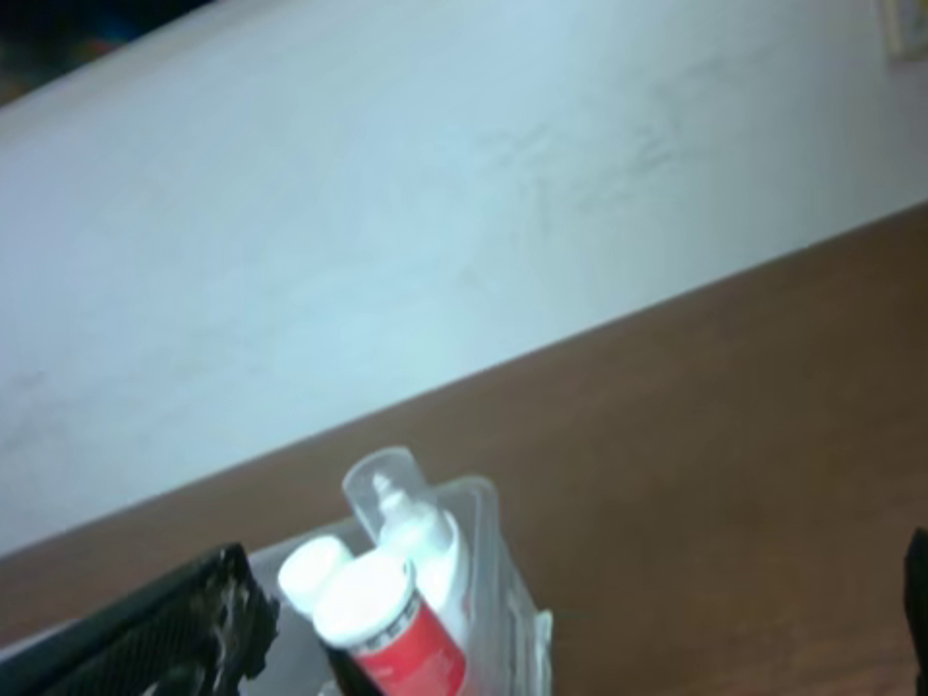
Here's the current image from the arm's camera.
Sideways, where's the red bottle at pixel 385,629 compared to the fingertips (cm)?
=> Best guess: 5.3 centimeters to the left.
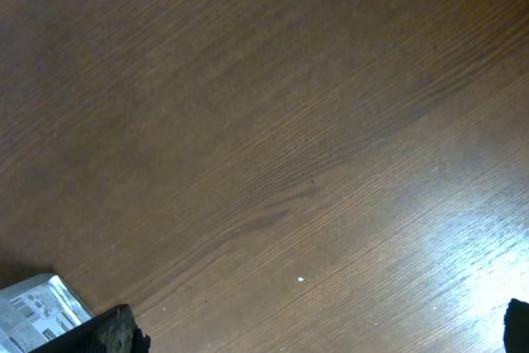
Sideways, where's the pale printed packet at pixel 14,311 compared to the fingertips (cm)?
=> Best guess: 21.6 centimeters to the left.
